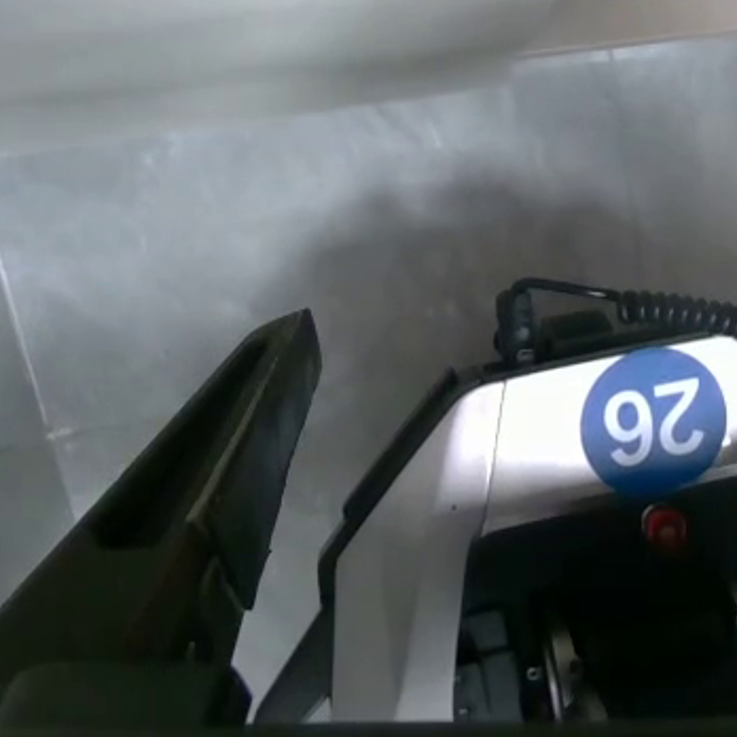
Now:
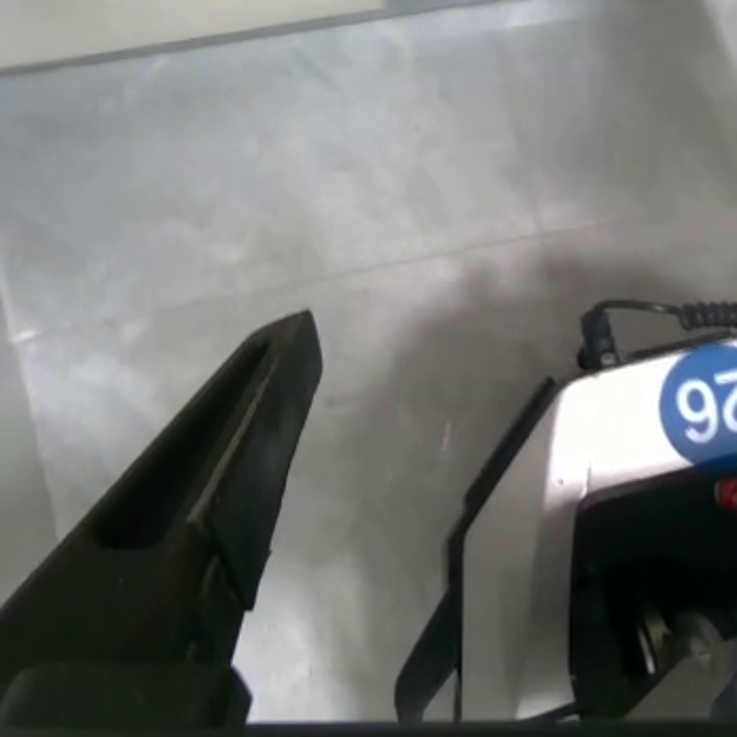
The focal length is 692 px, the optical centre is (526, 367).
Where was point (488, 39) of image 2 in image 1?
[597, 77]
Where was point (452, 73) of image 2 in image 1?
[552, 120]
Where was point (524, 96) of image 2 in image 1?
[633, 149]
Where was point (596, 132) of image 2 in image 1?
[711, 193]
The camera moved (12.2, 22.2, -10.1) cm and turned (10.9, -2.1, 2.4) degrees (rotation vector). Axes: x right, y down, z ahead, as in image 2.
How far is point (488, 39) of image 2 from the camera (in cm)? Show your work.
In image 1: (597, 77)
Lens distortion: small
Corrected for the turn = (597, 77) rotated by (-10.9, 2.1, -2.4) degrees = (609, 218)
Shift in y = 218 - 39 = 179 px
Pixels from centre = 218 - 367 = -149 px
Depth = (focal length * move down - pixels from centre * move ahead) / shift = (692 * 22.2 - (-149) * (-10.1)) / 179 = (15362.4 - 1504.9) / 179 = 13857.5 / 179 = 77.4 cm
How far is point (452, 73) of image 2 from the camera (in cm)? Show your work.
In image 1: (552, 120)
Lens distortion: small
Corrected for the turn = (552, 120) rotated by (-10.9, 2.1, -2.4) degrees = (568, 259)
Shift in y = 259 - 73 = 186 px
Pixels from centre = 259 - 367 = -108 px
Depth = (focal length * move down - pixels from centre * move ahead) / shift = (692 * 22.2 - (-108) * (-10.1)) / 186 = (15362.4 - 1090.8) / 186 = 14271.6 / 186 = 76.7 cm
